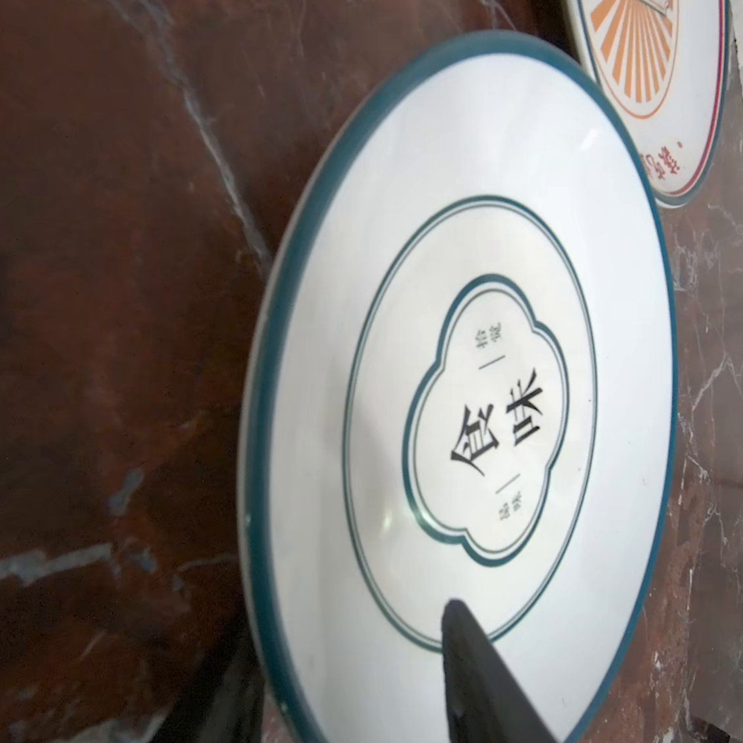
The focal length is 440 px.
The lateral correction needed for the teal-rimmed white plate @ <462, 398> is to the right.
In the gripper's frame, the teal-rimmed white plate @ <462, 398> sits relative to its pointing line, up or down, at 0.023m up.
The along-axis distance from the fingertips to the teal-rimmed white plate @ <462, 398> works out to 0.053m.
